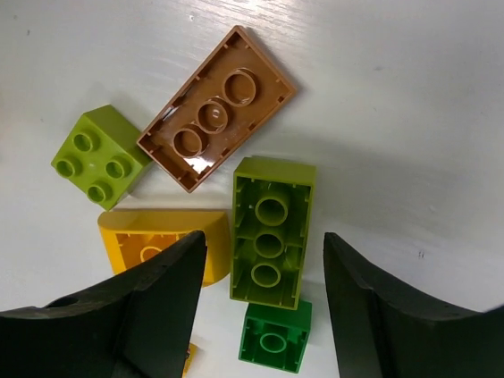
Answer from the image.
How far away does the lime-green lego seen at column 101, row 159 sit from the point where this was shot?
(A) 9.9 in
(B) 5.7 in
(B) 5.7 in
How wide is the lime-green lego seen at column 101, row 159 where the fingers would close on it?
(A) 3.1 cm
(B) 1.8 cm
(A) 3.1 cm
